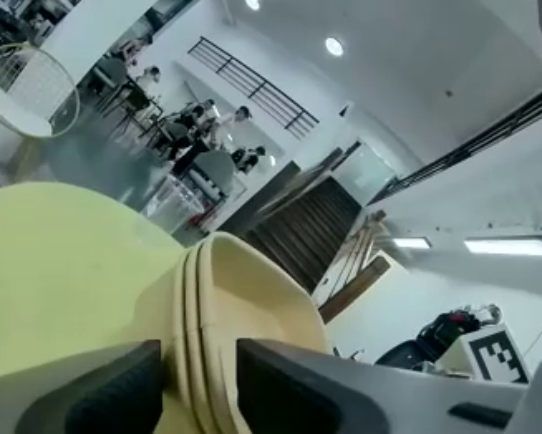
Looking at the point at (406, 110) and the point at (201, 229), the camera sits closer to the point at (201, 229).
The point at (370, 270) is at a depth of 2.58 m.
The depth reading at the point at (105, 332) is 0.20 m.
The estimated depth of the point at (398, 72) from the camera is 5.35 m.
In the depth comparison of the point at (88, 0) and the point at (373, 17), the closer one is the point at (88, 0).
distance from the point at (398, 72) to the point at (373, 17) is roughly 1.34 m
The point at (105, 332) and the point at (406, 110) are 7.31 m apart.
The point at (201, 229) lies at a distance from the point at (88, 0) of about 2.33 m.
